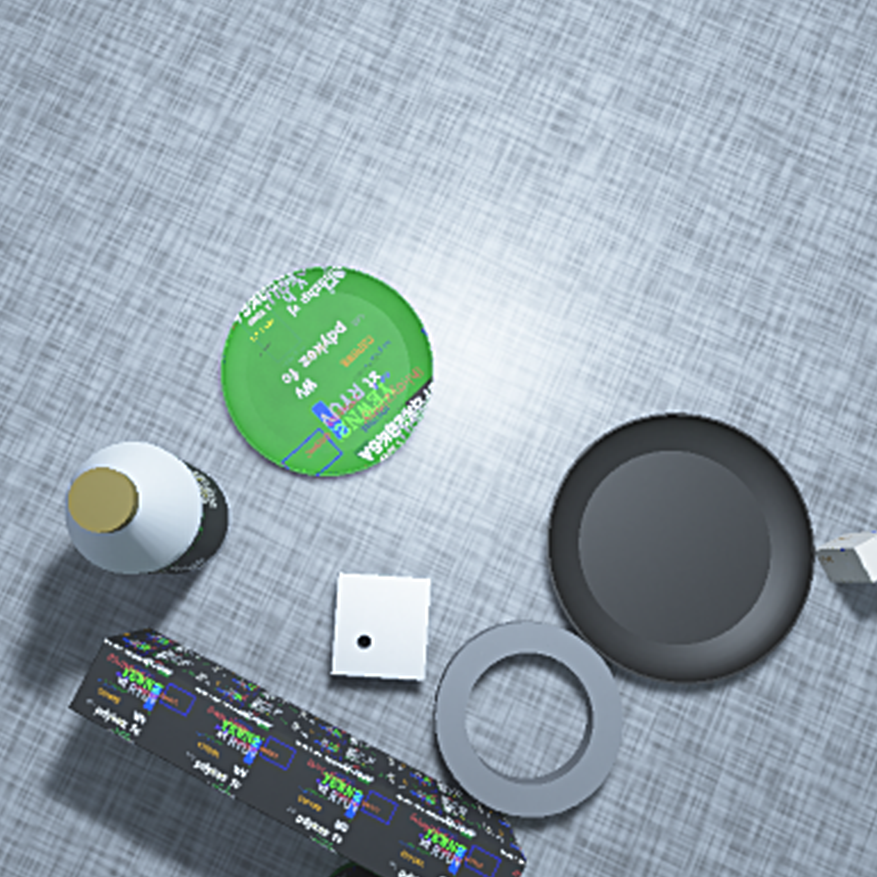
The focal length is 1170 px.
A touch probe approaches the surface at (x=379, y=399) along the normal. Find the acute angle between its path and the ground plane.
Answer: 90 deg
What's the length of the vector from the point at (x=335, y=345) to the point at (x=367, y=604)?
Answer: 17cm
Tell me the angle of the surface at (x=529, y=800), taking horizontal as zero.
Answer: 0 deg
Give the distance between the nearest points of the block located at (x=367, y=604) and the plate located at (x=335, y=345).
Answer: 6cm
